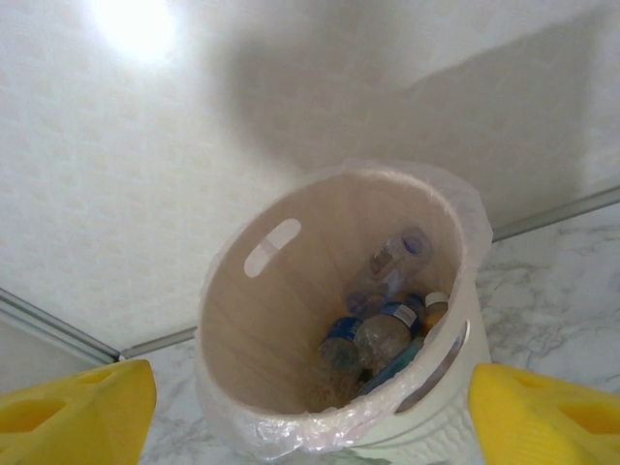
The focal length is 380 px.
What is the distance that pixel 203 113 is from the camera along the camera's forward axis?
480 millimetres

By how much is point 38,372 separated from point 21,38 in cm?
68.3

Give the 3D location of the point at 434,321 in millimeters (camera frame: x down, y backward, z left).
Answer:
(102, -455, -149)

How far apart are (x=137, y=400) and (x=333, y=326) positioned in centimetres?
45.3

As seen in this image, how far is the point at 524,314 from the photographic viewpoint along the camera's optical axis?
0.525 m

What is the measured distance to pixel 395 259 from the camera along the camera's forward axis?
0.408 m

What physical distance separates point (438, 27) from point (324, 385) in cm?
44.2

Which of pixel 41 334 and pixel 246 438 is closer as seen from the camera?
pixel 246 438

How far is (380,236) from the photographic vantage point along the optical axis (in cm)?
47.4

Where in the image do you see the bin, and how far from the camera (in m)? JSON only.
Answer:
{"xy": [291, 291], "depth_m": 0.493}

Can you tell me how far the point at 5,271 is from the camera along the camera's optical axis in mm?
708

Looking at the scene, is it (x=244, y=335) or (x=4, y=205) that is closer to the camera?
(x=244, y=335)

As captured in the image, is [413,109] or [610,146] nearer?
[413,109]

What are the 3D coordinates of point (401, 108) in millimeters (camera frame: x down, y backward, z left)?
(-163, -485, -117)

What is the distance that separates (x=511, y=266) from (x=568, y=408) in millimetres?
569

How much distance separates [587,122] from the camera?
1.662 feet

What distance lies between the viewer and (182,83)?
0.451 meters

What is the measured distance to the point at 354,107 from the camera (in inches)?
18.95
